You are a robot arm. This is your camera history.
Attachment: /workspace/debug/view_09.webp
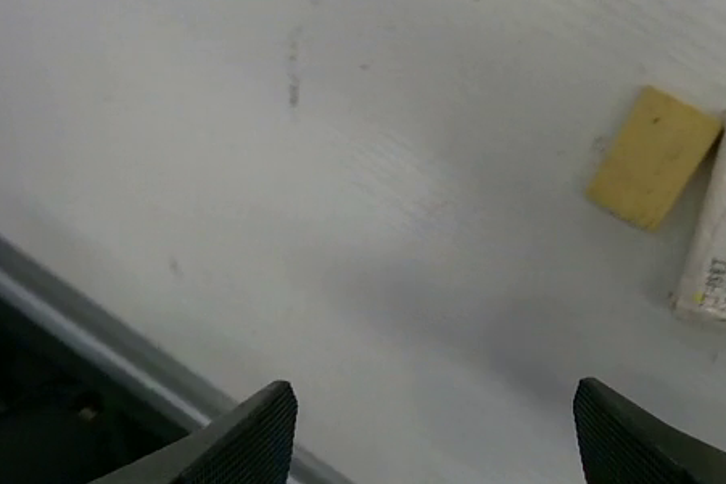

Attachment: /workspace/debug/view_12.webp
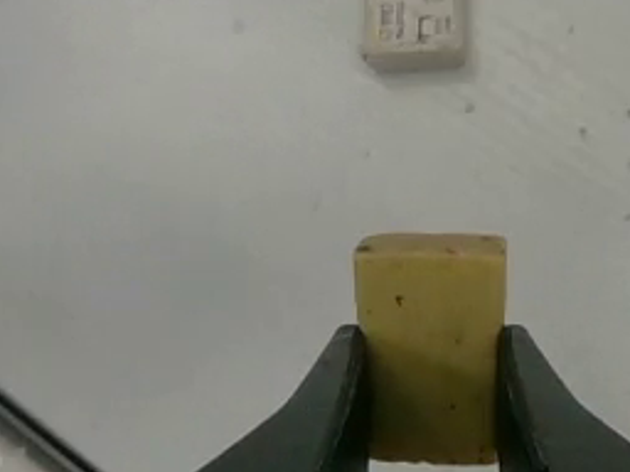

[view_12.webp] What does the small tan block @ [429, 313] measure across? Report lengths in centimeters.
around 1.9 cm
